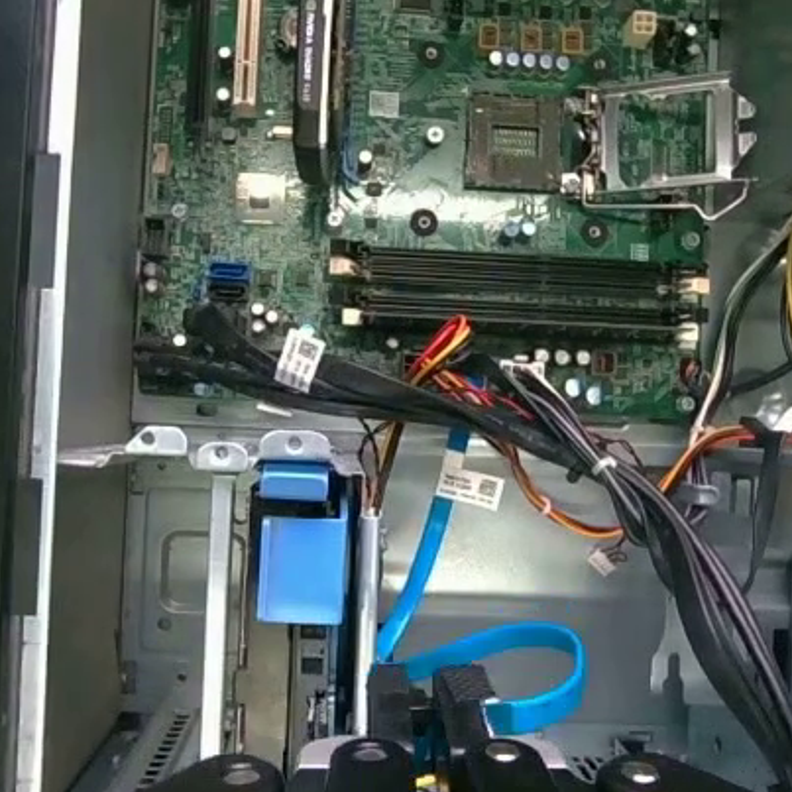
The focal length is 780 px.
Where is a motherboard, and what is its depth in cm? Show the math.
Pixel: (423, 122)
Edges: (147, 140), (730, 175)
Apparent size = √((730 - 147)² + (175 - 140)²) = 584 px
Physical size ≈ 24.5 cm
Depth = focal length · physical size / apparent size = 780 · 24.5 / 584 = 32.7 cm
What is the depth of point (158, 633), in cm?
34.3
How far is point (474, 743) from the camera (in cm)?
12.0
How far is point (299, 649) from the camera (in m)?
0.20
